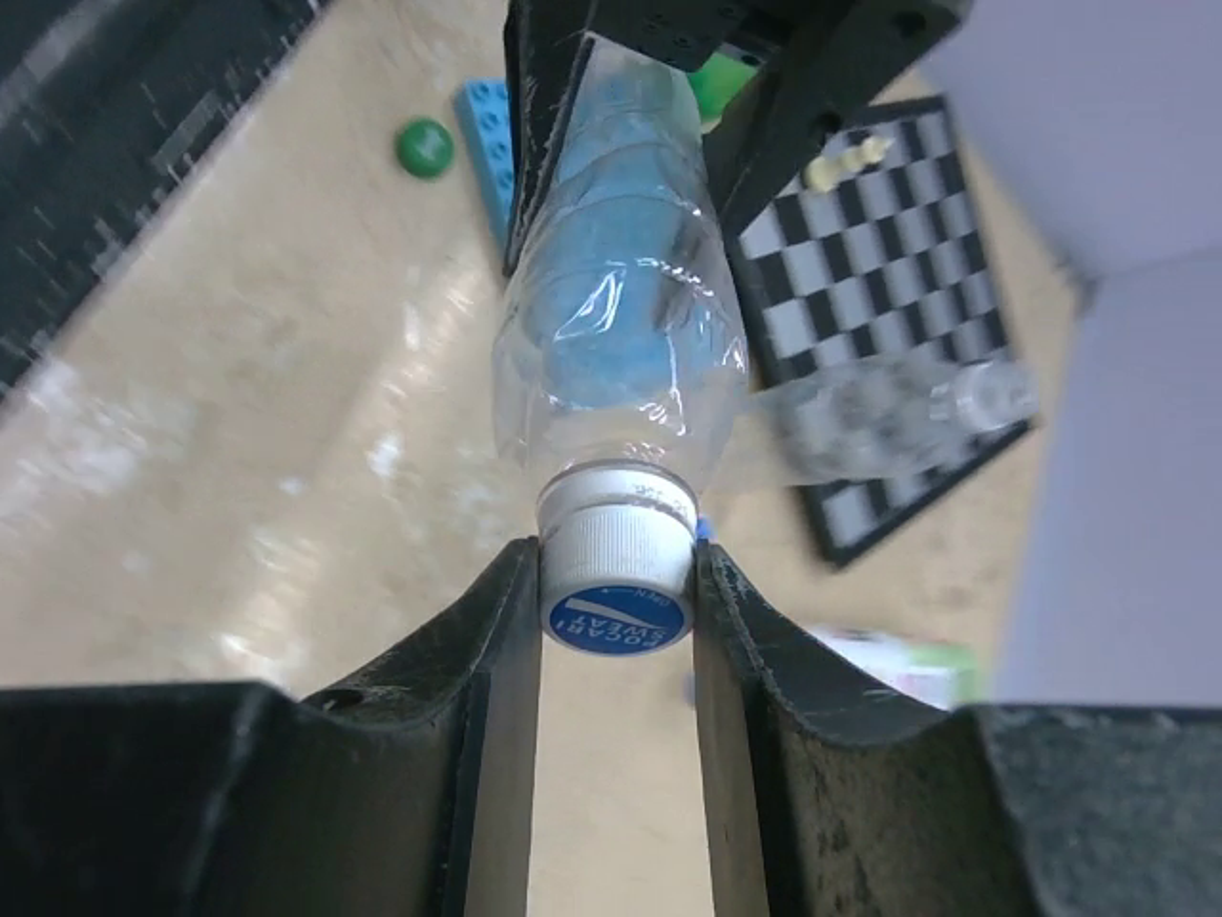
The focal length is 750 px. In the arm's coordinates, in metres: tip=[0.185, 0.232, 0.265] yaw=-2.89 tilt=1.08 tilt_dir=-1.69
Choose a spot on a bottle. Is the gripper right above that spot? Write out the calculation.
Bottle: at (621, 342)
Spot straight below the gripper: (324, 545)
Error right in the image ≈ 0.000 m
Error up in the image ≈ 0.043 m
Image right, in the arm's axes = (cos(yaw), sin(yaw)) = (cos(-2.89), sin(-2.89)) = (-0.969, -0.249)
Image up, in the arm's axes = (-sin(yaw), cos(yaw)) = (0.249, -0.969)
Move = error right × image right + error up × image up = 0.000 × (-0.969, -0.249) + 0.043 × (0.249, -0.969) = (0.011, -0.042) m
Goal = tip + move = (0.185, 0.232) + (0.011, -0.042) = (0.196, 0.190) m
Distance to move = √(0.011² + (-0.042)²) = 0.043 m
Lined up (within 0.02 m)? 0.043 ≥ 0.02, so no
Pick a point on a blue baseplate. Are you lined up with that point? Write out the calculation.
Blue baseplate: at (482, 100)
Spot straight below the gripper: (324, 545)
Error right in the image ≈ 0.067 m
Error up in the image ≈ 0.238 m
Image right, in the arm's axes = (cos(yaw), sin(yaw)) = (cos(-2.89), sin(-2.89)) = (-0.969, -0.249)
Image up, in the arm's axes = (-sin(yaw), cos(yaw)) = (0.249, -0.969)
Move = error right × image right + error up × image up = 0.067 × (-0.969, -0.249) + 0.238 × (0.249, -0.969) = (-0.006, -0.247) m
Goal = tip + move = (0.185, 0.232) + (-0.006, -0.247) = (0.179, -0.015) m
Distance to move = √((-0.006)² + (-0.247)²) = 0.247 m
Lined up (within 0.02 m)? 0.247 ≥ 0.02, so no
